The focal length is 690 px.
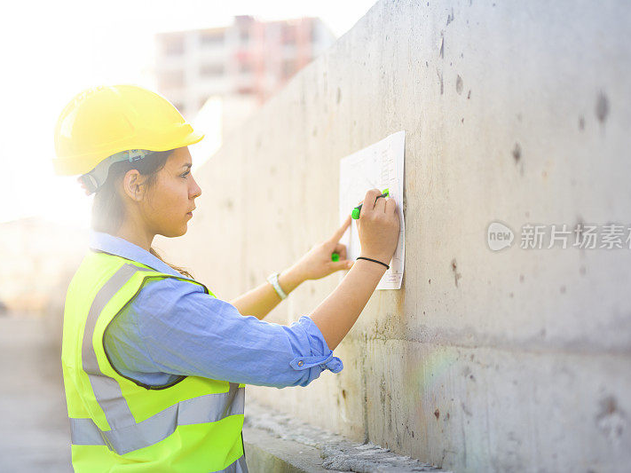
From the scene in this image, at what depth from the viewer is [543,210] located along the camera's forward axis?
1689 mm

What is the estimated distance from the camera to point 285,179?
389 cm

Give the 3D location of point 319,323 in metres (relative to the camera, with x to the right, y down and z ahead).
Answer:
(0.01, 0.25, 1.98)

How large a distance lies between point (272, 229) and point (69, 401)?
213 centimetres

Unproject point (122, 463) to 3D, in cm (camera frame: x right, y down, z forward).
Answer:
(-55, 64, 197)

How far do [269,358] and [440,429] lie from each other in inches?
25.8

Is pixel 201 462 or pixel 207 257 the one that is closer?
pixel 201 462

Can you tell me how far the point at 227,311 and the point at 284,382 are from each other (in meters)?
0.24

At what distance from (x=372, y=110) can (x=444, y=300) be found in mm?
934

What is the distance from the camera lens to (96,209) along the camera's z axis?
2.14 metres

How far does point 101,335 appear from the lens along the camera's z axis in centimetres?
183

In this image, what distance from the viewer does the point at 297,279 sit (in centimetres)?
270

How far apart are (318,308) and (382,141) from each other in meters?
0.82

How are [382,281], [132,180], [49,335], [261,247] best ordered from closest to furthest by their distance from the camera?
[132,180] < [382,281] < [261,247] < [49,335]

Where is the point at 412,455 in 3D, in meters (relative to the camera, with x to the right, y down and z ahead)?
(0.32, 0.74, 2.32)

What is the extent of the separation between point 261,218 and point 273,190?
0.31m

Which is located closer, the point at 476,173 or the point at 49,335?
the point at 476,173

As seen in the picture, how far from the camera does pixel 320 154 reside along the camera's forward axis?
3.32 metres

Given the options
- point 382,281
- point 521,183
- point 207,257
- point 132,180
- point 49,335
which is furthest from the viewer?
point 49,335

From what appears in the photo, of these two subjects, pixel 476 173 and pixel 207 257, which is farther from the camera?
pixel 207 257

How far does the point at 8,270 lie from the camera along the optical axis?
187ft

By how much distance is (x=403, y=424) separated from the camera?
7.81ft

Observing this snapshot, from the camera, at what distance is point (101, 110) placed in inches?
81.9
